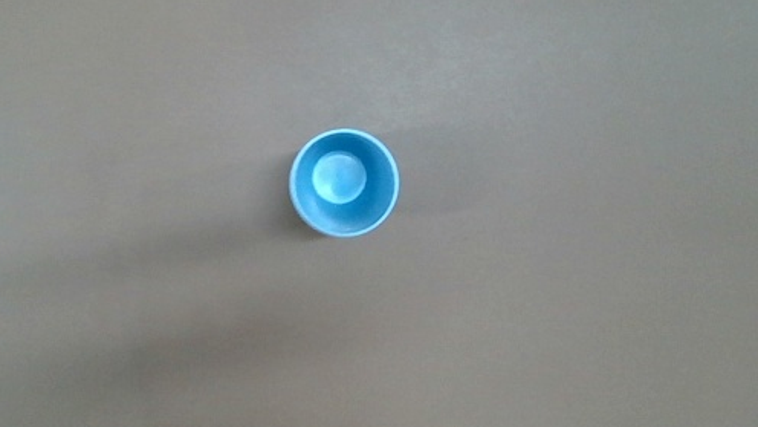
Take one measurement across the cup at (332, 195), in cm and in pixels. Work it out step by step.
Real size: about 8.8 cm
Opposite edges: (308, 224), (378, 143)
Apparent size = sqrt((378 - 308)^2 + (224 - 143)^2) = 107 px
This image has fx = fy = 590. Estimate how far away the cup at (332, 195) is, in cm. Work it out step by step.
Depth = focal length * real size / apparent size = 590 * 8.8 / 107 = 48.5 cm
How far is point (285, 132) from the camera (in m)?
0.529
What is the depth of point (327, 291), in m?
0.548
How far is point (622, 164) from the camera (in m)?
0.530
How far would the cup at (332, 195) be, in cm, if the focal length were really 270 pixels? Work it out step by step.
Depth = focal length * real size / apparent size = 270 * 8.8 / 107 = 22.2 cm
